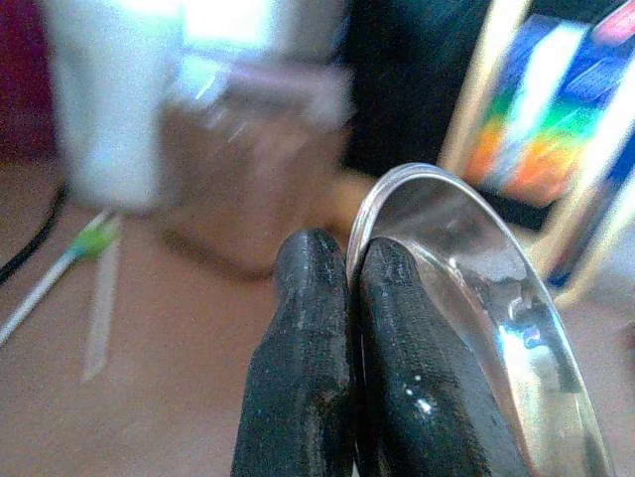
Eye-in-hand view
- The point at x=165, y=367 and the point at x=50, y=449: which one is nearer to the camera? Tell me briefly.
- The point at x=50, y=449, I think.
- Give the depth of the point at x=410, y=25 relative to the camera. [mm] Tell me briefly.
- About 283 mm from the camera.
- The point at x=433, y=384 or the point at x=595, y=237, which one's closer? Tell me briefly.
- The point at x=433, y=384 is closest.
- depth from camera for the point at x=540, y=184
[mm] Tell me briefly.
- Somewhere near 282 mm.
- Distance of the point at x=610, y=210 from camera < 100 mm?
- no
